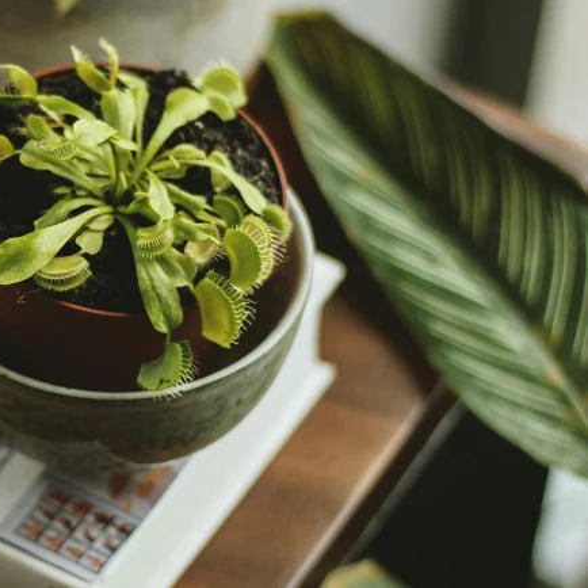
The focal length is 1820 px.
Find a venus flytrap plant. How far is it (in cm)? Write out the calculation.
Location: (136, 202)
Endpoints: (0, 67), (252, 316)
Apparent span = √((252 - 0)² + (316 - 67)²) = 354 px
Actual span ≈ 10.2 cm
Distance from the camera = focal length · actual span / apparent span = 1820 · 10.2 / 354 = 52.4 cm
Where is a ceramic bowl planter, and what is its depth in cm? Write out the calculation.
Location: (110, 321)
Endpoints: (0, 439), (236, 77)
Apparent span = √((236 - 0)² + (439 - 77)²) = 432 px
Actual span ≈ 12.9 cm
Distance from the camera = focal length · actual span / apparent span = 1820 · 12.9 / 432 = 54.3 cm
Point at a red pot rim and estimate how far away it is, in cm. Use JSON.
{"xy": [53, 72], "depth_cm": 57.6}
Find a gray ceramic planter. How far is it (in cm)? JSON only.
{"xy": [94, 411], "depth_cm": 54.0}
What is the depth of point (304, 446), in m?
0.664
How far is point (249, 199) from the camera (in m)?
0.527
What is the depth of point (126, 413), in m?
0.540
